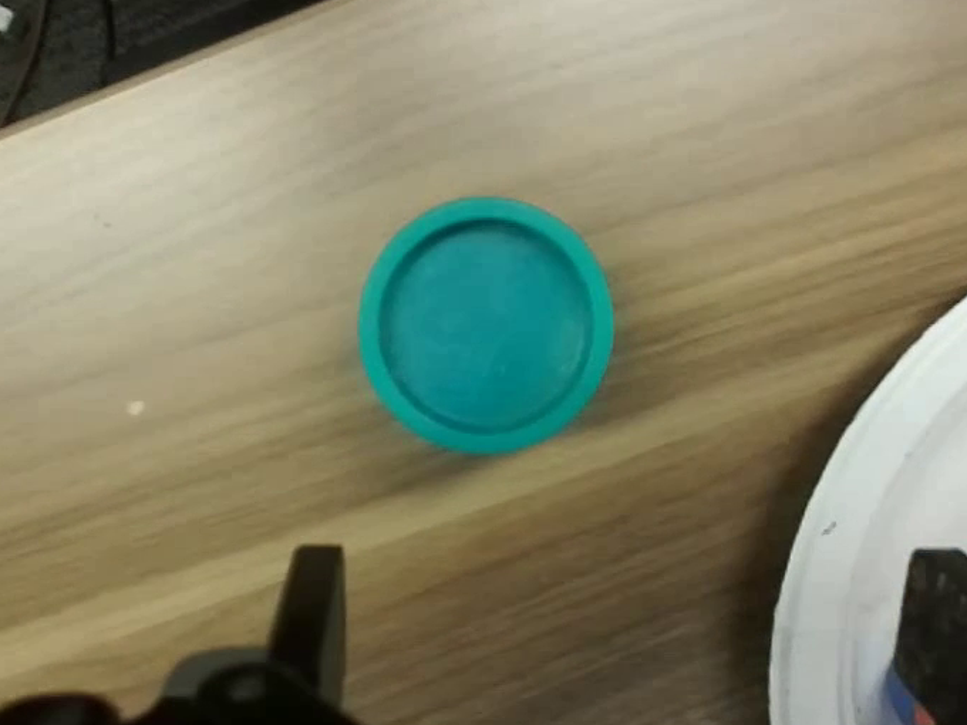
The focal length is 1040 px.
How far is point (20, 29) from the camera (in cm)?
129.0
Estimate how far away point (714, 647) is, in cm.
27.2
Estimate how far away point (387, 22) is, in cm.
25.0
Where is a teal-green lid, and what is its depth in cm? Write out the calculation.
Pixel: (485, 331)
Opposite edges: (359, 325), (613, 325)
Apparent span = 613 − 359 = 254 px
Real span ≈ 5.0 cm
Distance = focal length × real span ÷ apparent span = 1040 × 5.0 ÷ 254 = 20.5 cm
